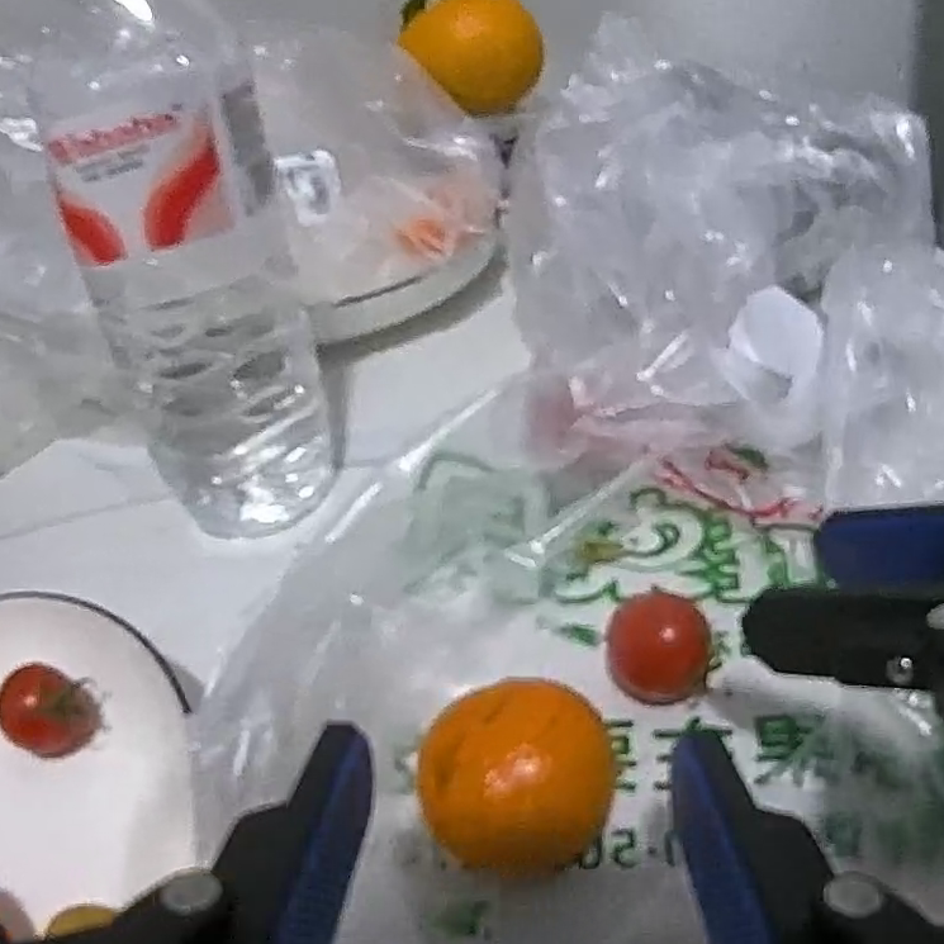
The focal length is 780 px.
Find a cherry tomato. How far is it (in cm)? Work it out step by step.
Position in the image: (656, 641)
Endpoints: (658, 591), (658, 703)
Apparent span = 703 − 591 = 112 px
Physical span ≈ 2.9 cm
Distance = focal length × physical span / apparent span = 780 × 2.9 / 112 = 20.2 cm
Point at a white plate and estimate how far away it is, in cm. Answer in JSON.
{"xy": [100, 824], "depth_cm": 17.8}
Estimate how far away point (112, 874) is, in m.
0.168
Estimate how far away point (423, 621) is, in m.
0.215
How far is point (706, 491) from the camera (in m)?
0.241
